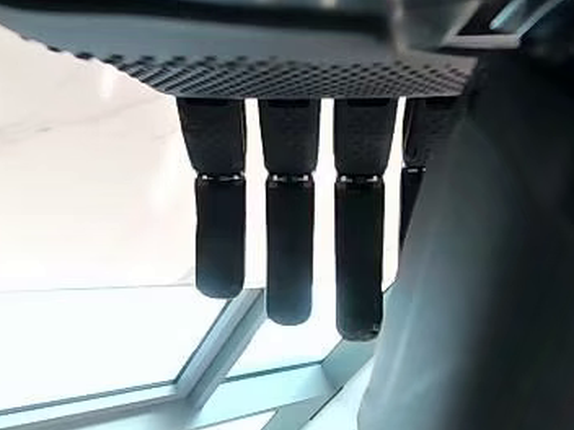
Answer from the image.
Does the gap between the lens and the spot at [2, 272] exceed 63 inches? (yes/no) No.
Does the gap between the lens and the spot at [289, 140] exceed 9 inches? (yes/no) No.
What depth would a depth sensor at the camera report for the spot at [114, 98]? The depth of the spot at [114, 98] is 28.3 inches.
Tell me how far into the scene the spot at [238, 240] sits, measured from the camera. The picture puts the spot at [238, 240] at a depth of 5.8 inches.
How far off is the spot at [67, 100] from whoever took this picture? The spot at [67, 100] appears at a camera distance of 27.1 inches.
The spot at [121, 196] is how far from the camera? The spot at [121, 196] sits 34.1 inches from the camera.
